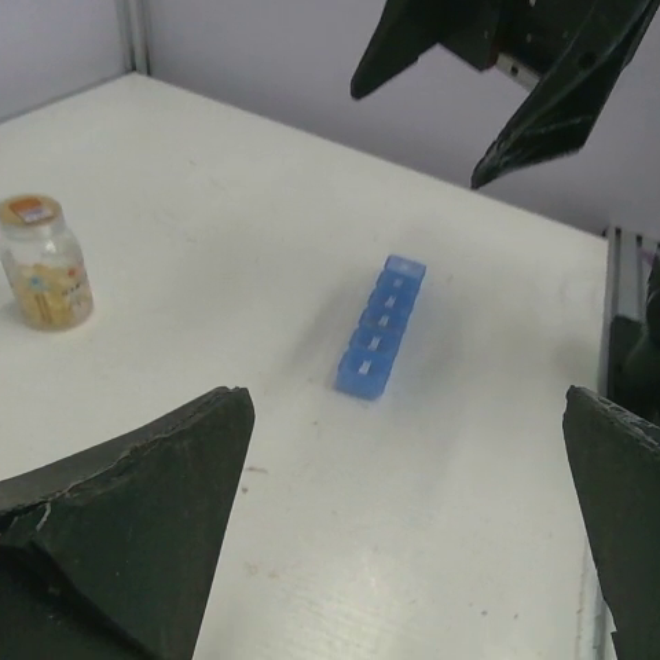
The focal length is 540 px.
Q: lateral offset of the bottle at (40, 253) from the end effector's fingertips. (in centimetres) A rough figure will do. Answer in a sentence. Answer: The left/right displacement of the bottle at (40, 253) relative to the tool tip is 25cm to the left.
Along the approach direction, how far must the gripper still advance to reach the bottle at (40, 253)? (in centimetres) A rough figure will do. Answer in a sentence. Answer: Along where the gripper points, the separation between its tips and the bottle at (40, 253) is 19cm.
